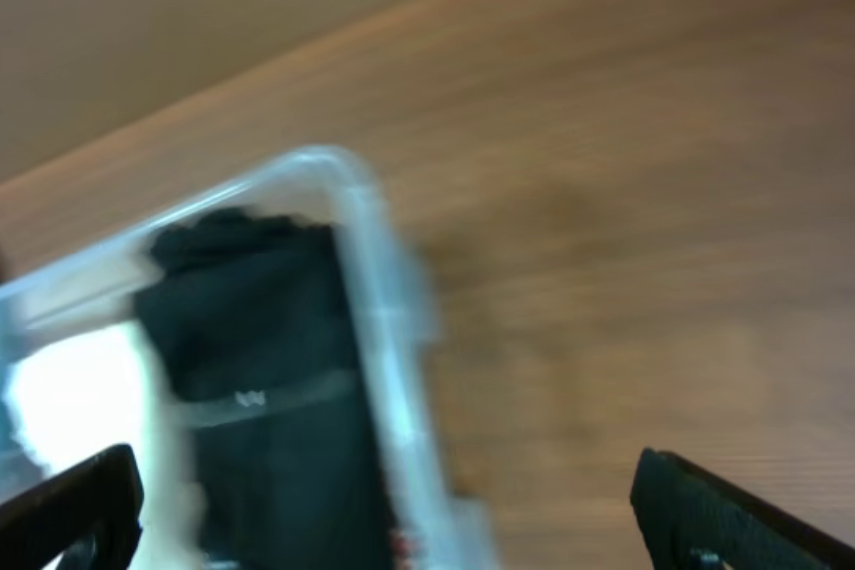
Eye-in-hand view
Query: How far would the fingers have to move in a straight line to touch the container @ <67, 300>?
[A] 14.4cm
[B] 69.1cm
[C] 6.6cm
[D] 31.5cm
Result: D
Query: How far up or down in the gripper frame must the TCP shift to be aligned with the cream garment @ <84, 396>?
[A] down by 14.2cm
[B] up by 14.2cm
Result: A
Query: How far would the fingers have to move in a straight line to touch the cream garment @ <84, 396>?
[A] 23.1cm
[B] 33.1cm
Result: B
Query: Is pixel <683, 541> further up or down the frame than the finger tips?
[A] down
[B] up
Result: A
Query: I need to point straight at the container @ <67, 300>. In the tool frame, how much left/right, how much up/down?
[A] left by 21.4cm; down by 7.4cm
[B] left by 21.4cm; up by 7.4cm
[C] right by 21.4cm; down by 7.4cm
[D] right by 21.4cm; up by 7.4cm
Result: A
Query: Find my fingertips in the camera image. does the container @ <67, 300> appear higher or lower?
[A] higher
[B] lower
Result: A
